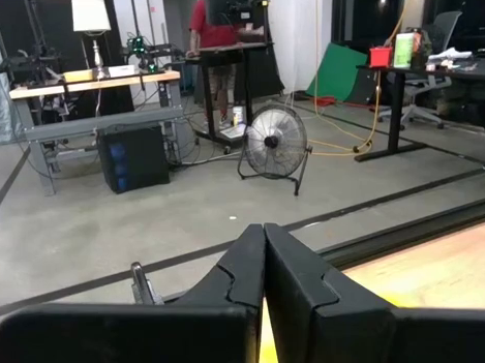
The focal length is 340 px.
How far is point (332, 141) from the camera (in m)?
3.234
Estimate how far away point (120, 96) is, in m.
2.753
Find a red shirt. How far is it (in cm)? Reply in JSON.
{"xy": [218, 35], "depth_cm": 308.2}
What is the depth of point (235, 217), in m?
2.092
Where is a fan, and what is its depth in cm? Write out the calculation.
Location: (275, 149)
Opposite edges: (267, 177), (288, 107)
Apparent size = √((288 - 267)² + (177 - 107)²) = 73 px
Real size ≈ 51.4 cm
Distance from the camera = focal length × real size / apparent size = 340 × 51.4 / 73 = 239.4 cm
